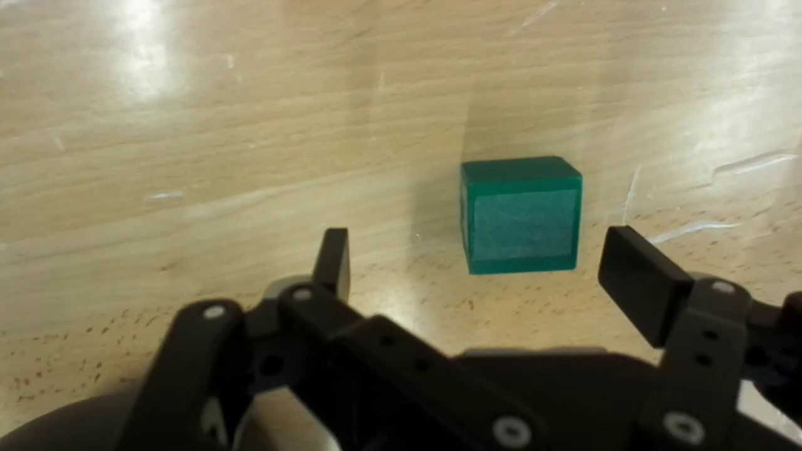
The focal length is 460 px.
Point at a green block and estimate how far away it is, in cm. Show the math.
Position in the image: (522, 193)
Edge pixels: (461, 218), (580, 212)
Apparent size = √((580 - 461)² + (218 - 212)²) = 119 px
Real size ≈ 3.9 cm
Depth = focal length · real size / apparent size = 460 · 3.9 / 119 = 15.1 cm
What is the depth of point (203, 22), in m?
0.16
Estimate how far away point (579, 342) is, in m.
0.21
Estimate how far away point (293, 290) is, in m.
0.12
